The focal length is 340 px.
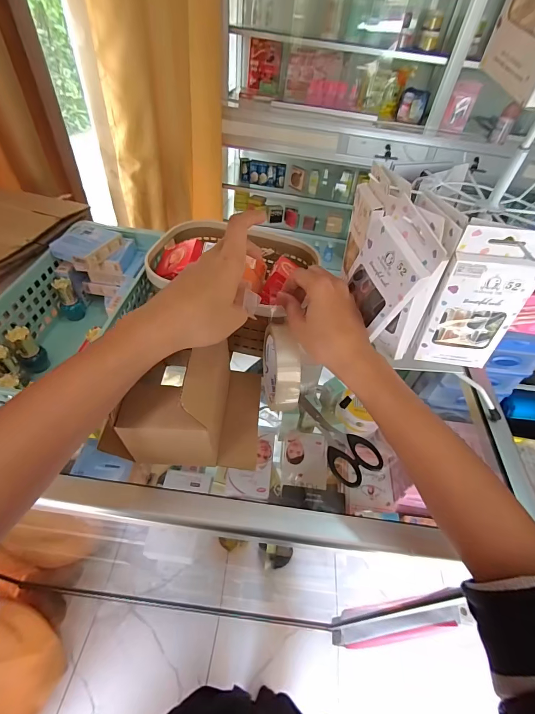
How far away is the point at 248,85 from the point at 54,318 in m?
1.70

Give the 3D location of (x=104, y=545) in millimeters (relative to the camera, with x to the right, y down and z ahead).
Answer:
(-551, 640, 1141)

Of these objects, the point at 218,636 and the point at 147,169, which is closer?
the point at 147,169

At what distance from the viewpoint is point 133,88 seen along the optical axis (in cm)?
82.5

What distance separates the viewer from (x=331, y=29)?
4.408 feet

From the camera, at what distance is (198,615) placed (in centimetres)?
109.1

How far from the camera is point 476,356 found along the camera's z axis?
33.9 cm

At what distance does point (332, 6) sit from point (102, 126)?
1102mm

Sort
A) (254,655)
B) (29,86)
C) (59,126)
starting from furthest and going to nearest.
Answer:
(254,655)
(59,126)
(29,86)

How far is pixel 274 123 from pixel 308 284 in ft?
5.02

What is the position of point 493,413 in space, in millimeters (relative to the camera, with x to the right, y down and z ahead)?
(279, 70, 417)

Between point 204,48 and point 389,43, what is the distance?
2.612ft

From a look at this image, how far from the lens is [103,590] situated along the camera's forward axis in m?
1.11

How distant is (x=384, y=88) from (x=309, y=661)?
2.18 metres

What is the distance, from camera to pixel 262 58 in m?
1.53

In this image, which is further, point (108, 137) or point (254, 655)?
point (254, 655)

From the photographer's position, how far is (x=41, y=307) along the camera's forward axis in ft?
1.42

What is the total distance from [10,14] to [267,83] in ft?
4.46

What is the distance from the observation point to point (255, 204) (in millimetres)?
1767

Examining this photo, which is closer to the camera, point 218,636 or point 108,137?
point 108,137

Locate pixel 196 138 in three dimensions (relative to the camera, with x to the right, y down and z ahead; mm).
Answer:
(-256, -793, 1224)

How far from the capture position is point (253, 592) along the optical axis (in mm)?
1125

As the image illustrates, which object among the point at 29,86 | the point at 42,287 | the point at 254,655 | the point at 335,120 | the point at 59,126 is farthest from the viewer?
the point at 335,120
